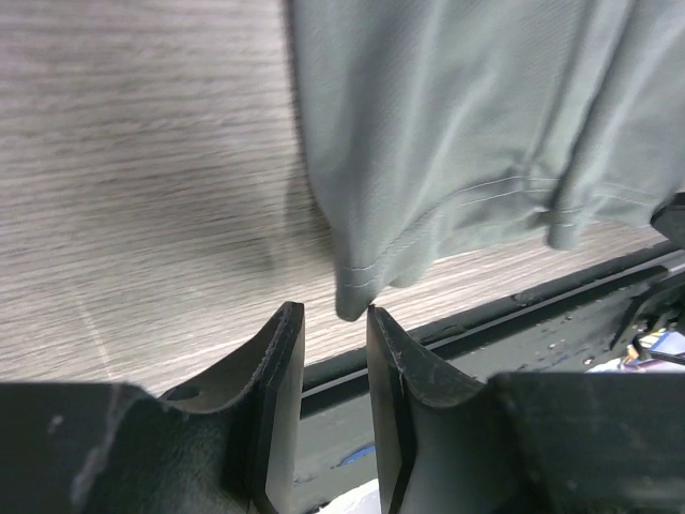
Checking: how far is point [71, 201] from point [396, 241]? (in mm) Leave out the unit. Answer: 105
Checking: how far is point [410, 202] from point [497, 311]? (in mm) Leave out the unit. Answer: 153
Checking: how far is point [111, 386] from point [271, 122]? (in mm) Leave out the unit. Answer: 100
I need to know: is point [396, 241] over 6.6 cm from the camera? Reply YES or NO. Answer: YES
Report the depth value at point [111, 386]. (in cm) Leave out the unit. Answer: 3.4
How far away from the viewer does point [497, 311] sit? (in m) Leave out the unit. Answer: 0.272
